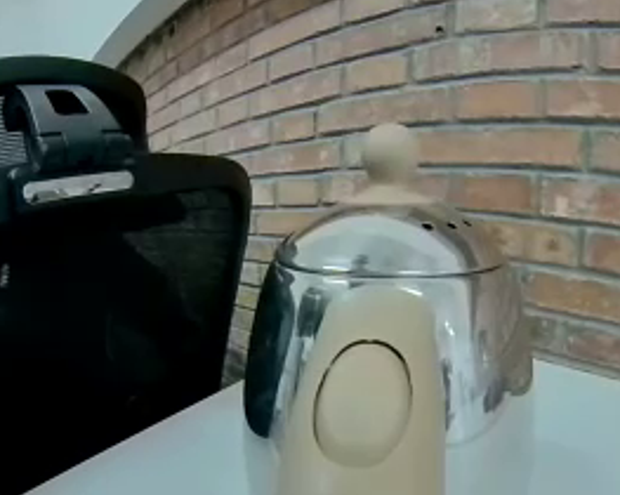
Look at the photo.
Give me the depth of the point at (239, 62). Report lengths in inches. Just the number.
=> 30.2
The point at (260, 262) and the point at (76, 199): which one is nearer to the camera?
=> point at (76, 199)
Who's farther from the camera here, the point at (185, 166) or the point at (213, 486)?
=> point at (185, 166)
